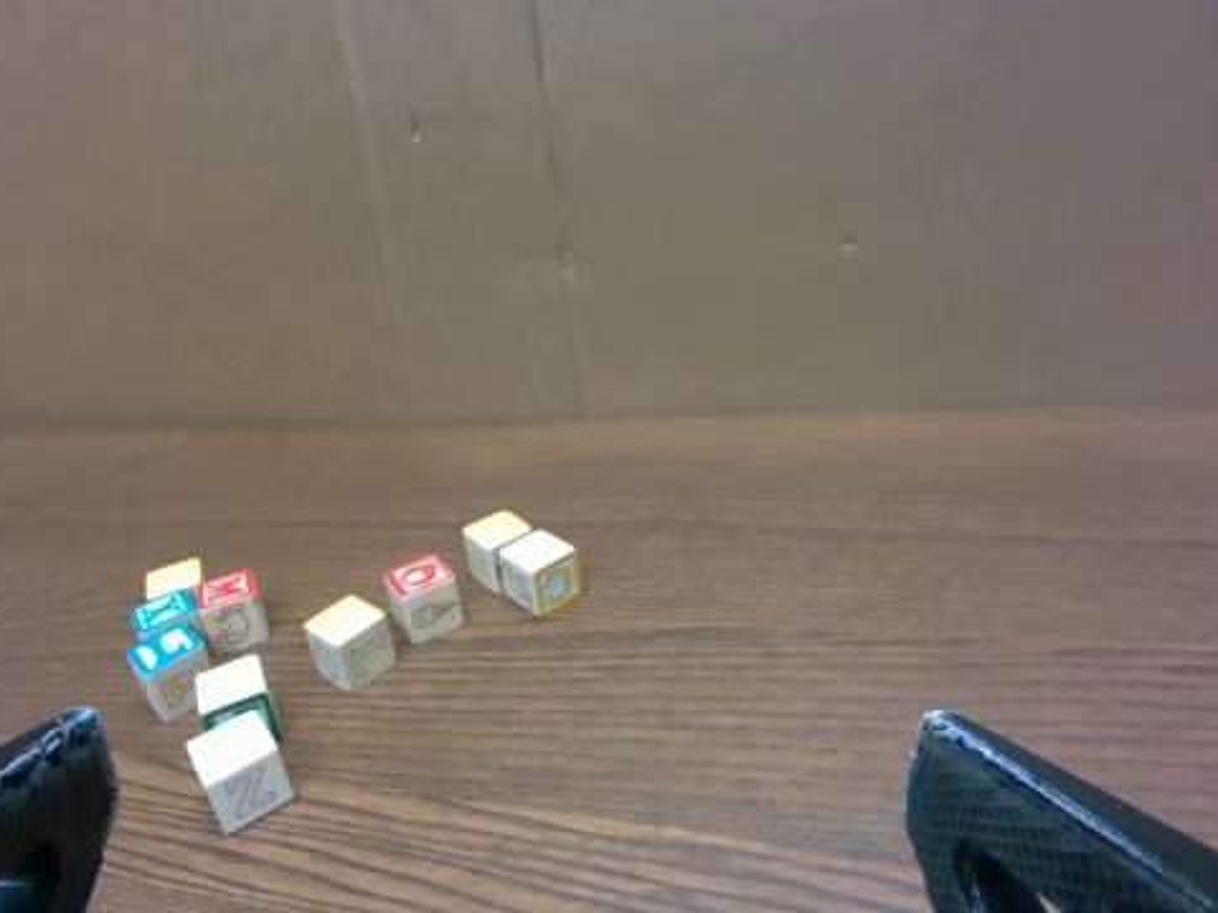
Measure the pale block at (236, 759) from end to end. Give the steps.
Physical size ≈ 3.9 cm
Edge pixels: (222, 727), (262, 815)
Size in the image = √((262 - 222)² + (815 - 727)²) = 97 px
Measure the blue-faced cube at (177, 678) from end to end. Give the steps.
Physical size ≈ 4.0 cm
Edge pixels: (158, 636), (192, 709)
Size in the image = √((192 - 158)² + (709 - 636)²) = 81 px
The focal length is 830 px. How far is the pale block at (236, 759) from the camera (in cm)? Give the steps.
Depth = focal length × physical size / size in the image = 830 × 3.9 / 97 = 33.4 cm
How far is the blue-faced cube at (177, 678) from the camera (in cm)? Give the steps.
Depth = focal length × physical size / size in the image = 830 × 4.0 / 81 = 41.0 cm
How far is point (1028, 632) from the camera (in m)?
0.361
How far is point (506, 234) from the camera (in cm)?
60.8
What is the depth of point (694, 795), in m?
0.314
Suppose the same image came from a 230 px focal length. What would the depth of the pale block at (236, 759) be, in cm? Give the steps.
Depth = focal length × physical size / size in the image = 230 × 3.9 / 97 = 9.2 cm
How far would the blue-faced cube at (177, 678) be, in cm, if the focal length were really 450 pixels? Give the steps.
Depth = focal length × physical size / size in the image = 450 × 4.0 / 81 = 22.2 cm
